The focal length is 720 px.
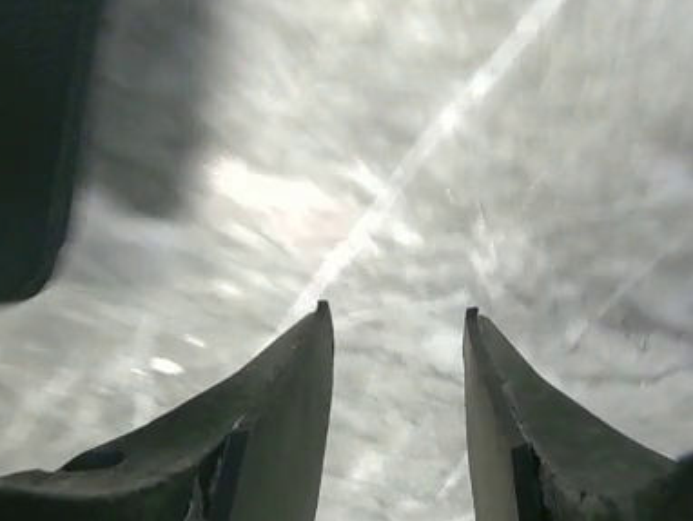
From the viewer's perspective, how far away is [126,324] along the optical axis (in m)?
0.257

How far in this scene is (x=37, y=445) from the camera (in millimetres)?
280

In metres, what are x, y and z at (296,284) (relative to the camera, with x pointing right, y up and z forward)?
(-0.016, -0.008, 0.238)

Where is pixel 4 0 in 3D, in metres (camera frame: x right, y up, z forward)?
(-0.077, 0.059, 0.168)

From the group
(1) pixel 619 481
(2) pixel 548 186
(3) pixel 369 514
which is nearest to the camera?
(1) pixel 619 481

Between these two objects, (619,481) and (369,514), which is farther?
(369,514)

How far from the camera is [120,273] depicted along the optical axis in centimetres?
25.2

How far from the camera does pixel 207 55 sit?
0.735ft

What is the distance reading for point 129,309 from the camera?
255 millimetres

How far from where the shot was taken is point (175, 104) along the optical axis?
0.757 ft

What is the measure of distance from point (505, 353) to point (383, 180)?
11.3 centimetres

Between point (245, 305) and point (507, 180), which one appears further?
point (245, 305)

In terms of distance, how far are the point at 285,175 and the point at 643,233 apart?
0.368 feet

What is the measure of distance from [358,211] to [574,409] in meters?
0.141

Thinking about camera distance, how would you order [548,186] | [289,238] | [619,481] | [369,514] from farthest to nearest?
[369,514], [289,238], [548,186], [619,481]

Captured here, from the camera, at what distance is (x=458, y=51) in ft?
0.676

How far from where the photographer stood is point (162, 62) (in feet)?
0.748

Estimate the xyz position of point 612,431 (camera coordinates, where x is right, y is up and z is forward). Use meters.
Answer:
(0.033, -0.021, 0.085)

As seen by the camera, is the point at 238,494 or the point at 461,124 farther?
the point at 461,124

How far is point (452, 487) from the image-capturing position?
0.806 feet

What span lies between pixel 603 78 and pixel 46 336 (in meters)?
0.208

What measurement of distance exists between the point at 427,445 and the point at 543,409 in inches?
6.23

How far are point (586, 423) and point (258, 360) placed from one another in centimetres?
5.2
